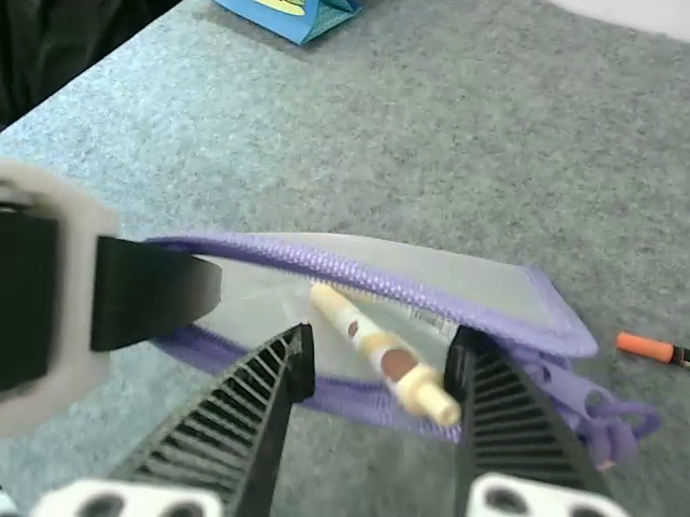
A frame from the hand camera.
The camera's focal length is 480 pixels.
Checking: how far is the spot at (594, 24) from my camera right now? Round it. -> Looks like 16 inches.
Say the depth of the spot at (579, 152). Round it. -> Maybe 14 inches.
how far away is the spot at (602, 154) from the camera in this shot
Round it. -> About 13 inches from the camera.
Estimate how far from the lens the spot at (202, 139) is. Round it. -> Looks like 17 inches.
